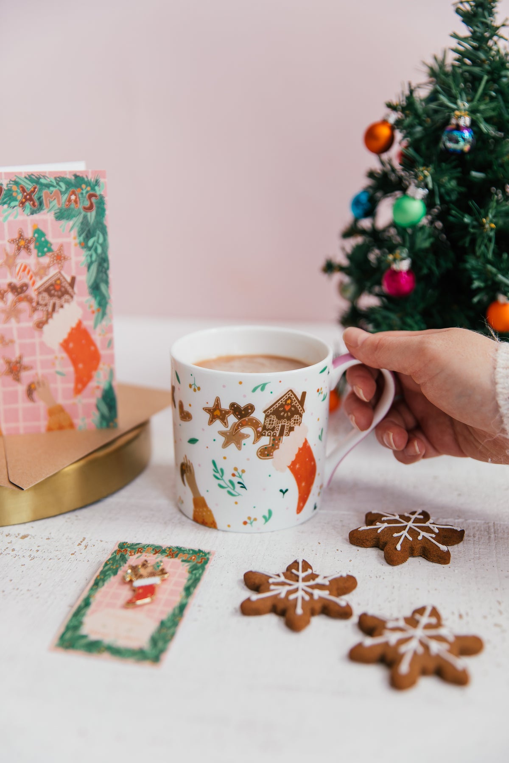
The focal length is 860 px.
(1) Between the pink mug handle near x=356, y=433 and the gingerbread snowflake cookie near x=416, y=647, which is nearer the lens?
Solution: The gingerbread snowflake cookie.
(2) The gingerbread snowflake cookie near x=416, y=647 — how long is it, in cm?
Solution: 5.4 centimetres.
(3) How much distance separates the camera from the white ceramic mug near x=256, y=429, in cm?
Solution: 44.0 centimetres.
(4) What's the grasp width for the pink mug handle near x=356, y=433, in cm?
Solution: 3.4 centimetres.
